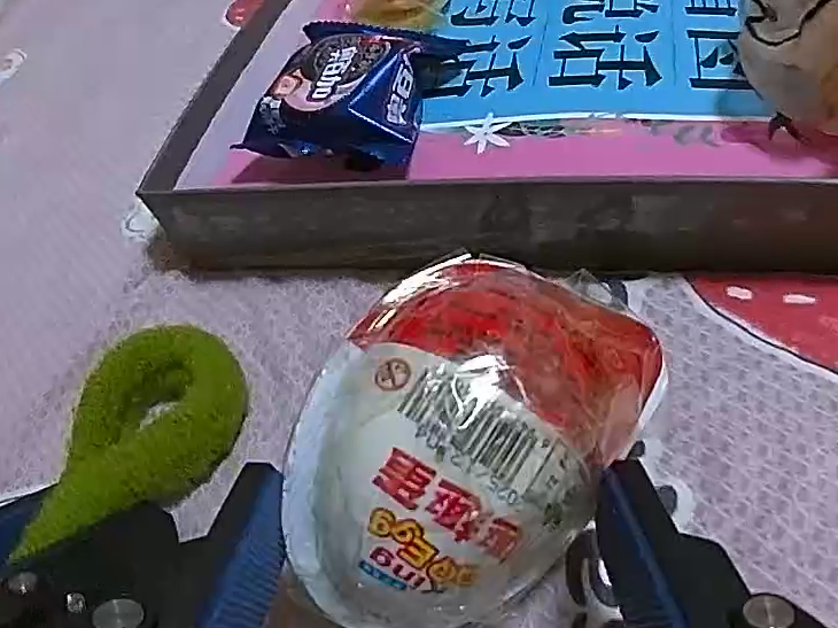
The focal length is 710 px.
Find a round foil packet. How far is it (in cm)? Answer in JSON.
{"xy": [455, 437], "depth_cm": 10.0}
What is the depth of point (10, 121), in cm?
34.4
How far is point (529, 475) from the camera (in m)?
0.100
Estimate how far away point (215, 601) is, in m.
0.079
